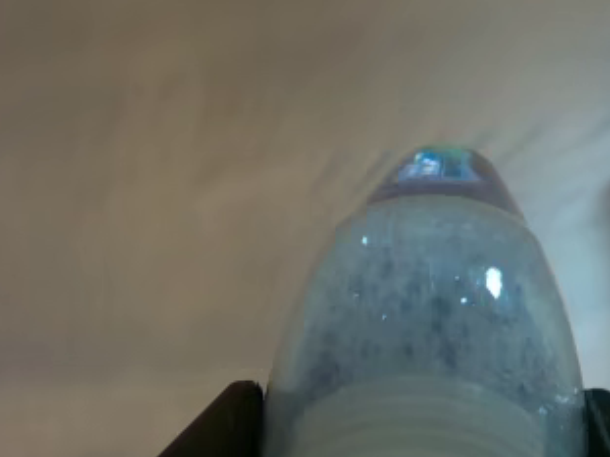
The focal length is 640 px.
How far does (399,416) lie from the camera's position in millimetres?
74

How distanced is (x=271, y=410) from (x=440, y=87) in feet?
1.095

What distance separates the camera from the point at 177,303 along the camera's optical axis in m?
0.421

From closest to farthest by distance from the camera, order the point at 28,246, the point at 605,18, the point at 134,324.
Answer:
the point at 605,18 → the point at 134,324 → the point at 28,246

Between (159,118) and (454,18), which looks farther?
(159,118)

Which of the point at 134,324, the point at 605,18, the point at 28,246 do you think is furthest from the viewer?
the point at 28,246

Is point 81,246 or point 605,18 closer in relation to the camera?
point 605,18

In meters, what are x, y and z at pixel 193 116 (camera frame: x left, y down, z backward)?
(0.071, -0.073, -0.434)

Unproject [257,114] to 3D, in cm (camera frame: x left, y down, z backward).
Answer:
(2.9, -7.4, -42.2)

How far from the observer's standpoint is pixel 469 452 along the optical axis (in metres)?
0.070

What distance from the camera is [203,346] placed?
0.413 m

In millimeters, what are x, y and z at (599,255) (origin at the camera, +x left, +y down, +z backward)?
(-172, 17, -351)

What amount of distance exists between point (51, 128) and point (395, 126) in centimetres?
23.2

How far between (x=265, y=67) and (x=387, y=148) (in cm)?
9.8

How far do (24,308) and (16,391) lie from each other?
5.1cm

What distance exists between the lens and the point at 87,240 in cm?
44.3

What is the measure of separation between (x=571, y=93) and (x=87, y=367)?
345 mm

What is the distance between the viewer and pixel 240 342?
0.407m

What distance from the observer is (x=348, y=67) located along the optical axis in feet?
1.341

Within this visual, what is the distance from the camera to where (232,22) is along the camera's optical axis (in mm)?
435

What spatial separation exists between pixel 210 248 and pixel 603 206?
0.243 metres

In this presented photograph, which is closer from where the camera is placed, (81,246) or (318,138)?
(318,138)

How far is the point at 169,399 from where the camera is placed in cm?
41.5
